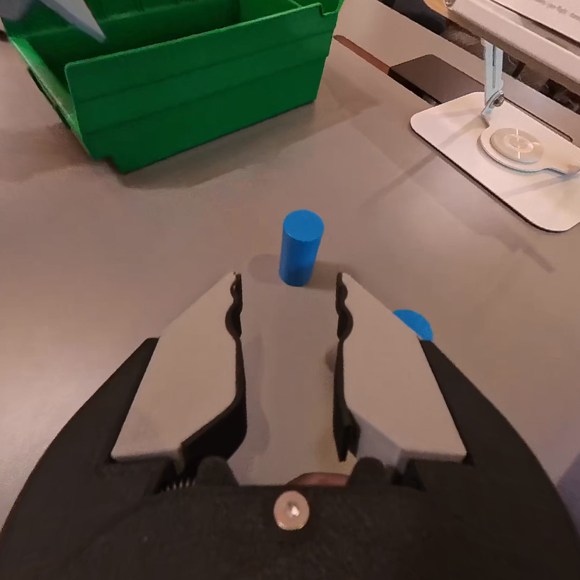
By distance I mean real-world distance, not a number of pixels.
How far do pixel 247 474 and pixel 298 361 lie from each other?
3.24 inches

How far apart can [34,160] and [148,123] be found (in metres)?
0.137

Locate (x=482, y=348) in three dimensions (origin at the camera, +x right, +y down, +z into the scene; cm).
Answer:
(15.7, 4.9, 24.3)

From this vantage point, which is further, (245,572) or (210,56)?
(210,56)

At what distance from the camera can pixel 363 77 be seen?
0.452m

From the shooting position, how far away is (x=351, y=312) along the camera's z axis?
105mm

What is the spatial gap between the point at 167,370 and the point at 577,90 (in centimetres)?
35.2

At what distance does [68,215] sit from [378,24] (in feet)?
1.958

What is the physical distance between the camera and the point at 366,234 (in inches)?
11.74

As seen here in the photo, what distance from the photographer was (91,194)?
30.1 cm

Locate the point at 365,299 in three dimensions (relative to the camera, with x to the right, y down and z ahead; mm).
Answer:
(28, 4, 112)

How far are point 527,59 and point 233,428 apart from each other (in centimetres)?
36.2

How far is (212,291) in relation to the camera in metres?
0.117

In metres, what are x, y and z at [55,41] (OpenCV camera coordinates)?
(-0.266, -0.280, 0.356)

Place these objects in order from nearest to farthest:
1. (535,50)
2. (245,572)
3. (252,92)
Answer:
(245,572), (535,50), (252,92)

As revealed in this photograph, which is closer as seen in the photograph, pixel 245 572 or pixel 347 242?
pixel 245 572

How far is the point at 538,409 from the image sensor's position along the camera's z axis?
0.720 feet

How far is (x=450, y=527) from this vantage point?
4.6 centimetres

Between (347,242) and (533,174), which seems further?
(533,174)

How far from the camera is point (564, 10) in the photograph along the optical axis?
0.765 ft

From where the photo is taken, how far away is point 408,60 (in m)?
0.488

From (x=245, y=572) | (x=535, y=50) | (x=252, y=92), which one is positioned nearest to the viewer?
(x=245, y=572)

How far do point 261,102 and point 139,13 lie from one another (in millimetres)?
198
